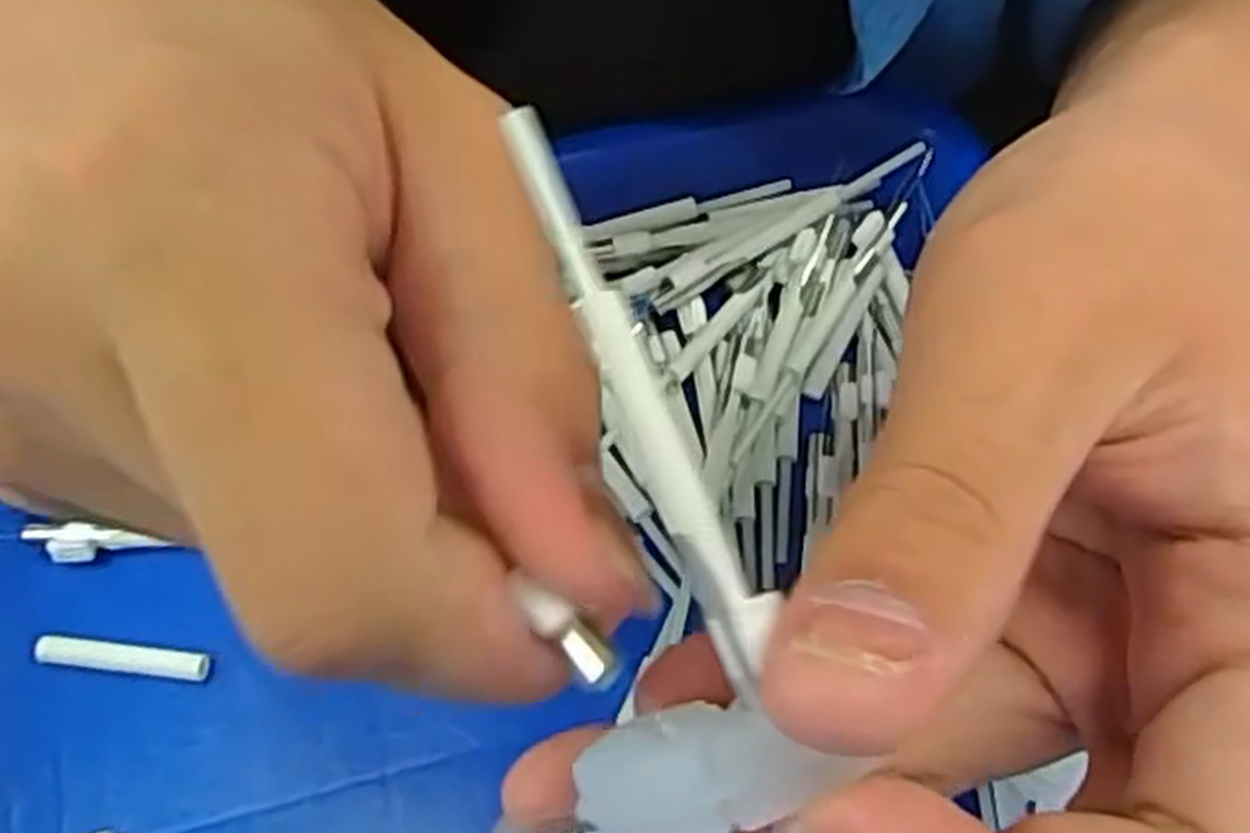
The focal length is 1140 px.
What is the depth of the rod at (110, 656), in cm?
22.8
